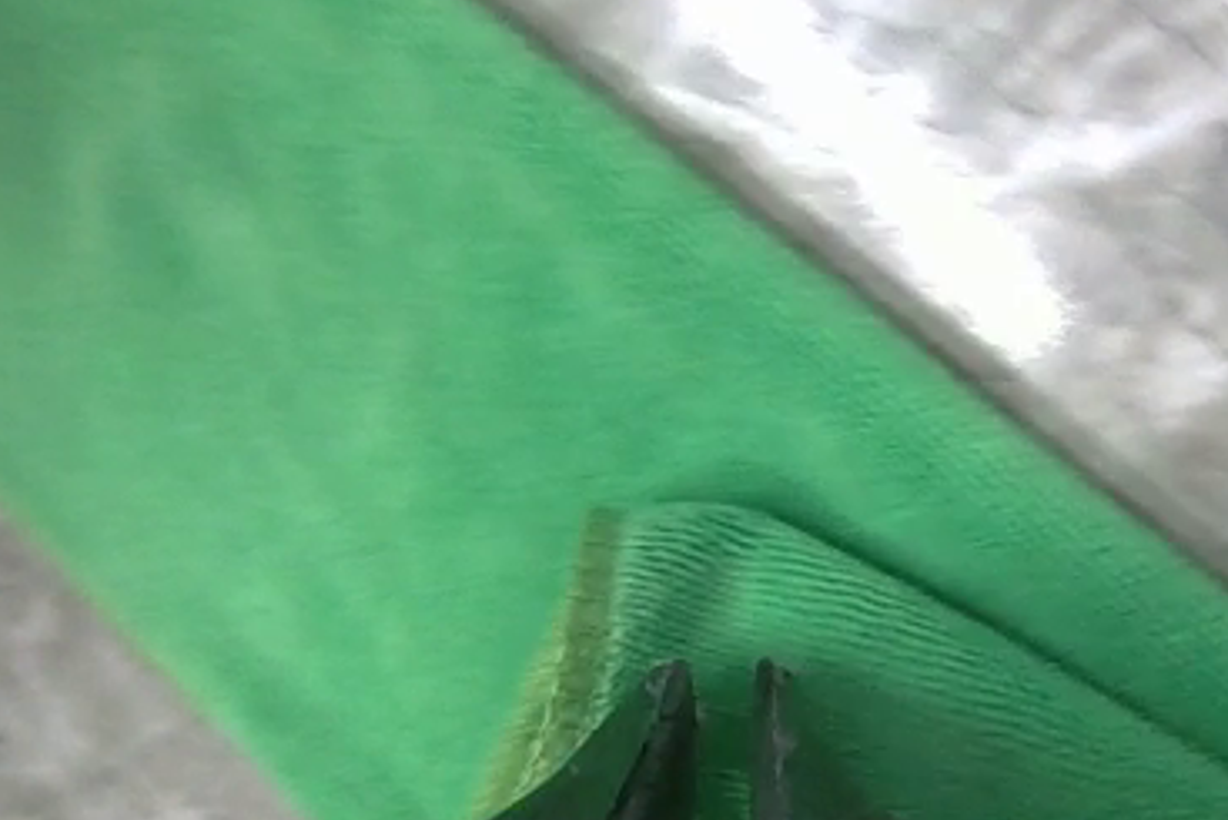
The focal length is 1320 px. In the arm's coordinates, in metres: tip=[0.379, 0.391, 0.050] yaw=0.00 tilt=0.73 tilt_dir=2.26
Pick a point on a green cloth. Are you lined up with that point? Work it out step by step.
Green cloth: at (409, 399)
Going straight down, the gripper lands at: (795, 643)
Offset right in the image ≈ -0.069 m
Offset up in the image ≈ 0.022 m
Image right, in the arm's axes = (cos(yaw), sin(yaw)) = (cos(0.00), sin(0.00)) = (1.000, 0.000)
Image up, in the arm's axes = (-sin(yaw), cos(yaw)) = (0.000, 1.000)
Move = offset right × image right + offset up × image up = -0.069 × (1.000, 0.000) + 0.022 × (0.000, 1.000) = (-0.069, 0.022) m
New position = tip + move = (0.379, 0.391) + (-0.069, 0.022) = (0.310, 0.413) m
Length of the move = √((-0.069)² + 0.022²) = 0.072 m
Lined up (within 0.02 m)? 0.072 ≥ 0.02, so no
